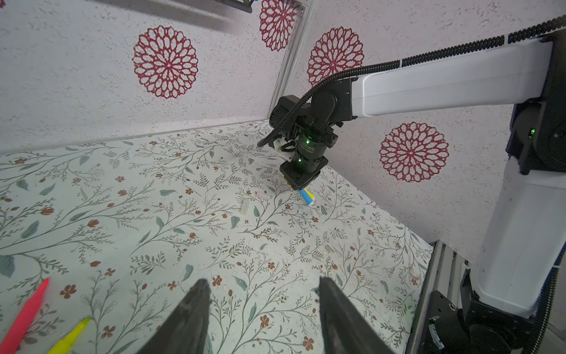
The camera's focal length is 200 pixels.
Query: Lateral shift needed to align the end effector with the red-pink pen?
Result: Left by 28.6 cm
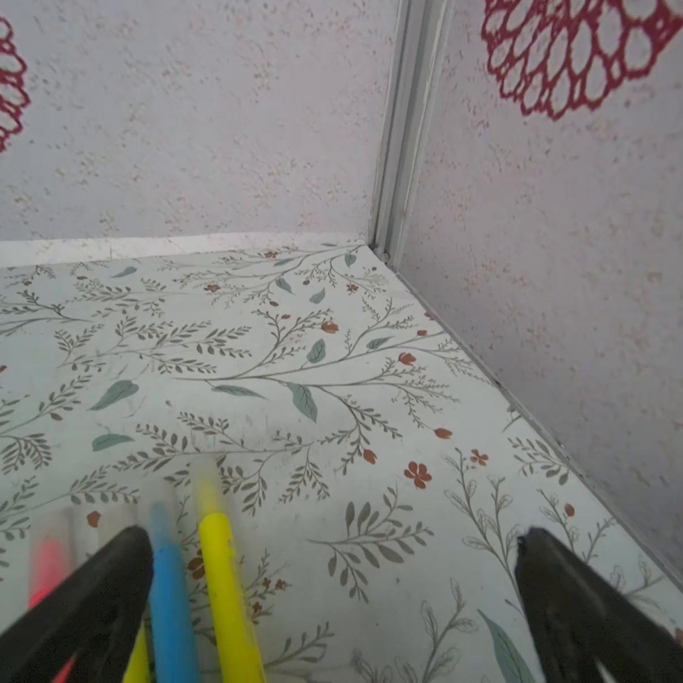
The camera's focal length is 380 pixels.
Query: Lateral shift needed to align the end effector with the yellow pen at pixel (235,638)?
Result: Left by 4.0 cm
